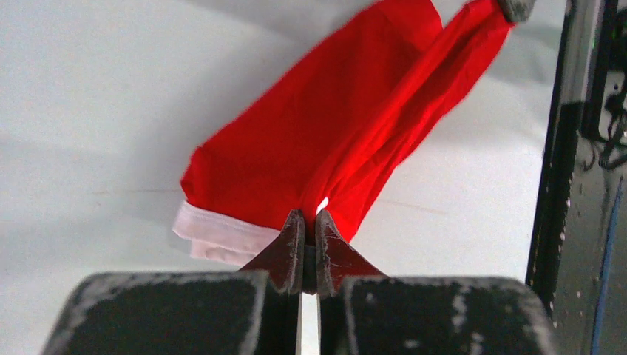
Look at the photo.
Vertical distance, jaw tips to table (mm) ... 81
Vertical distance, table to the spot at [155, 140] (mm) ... 0
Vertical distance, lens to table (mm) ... 225
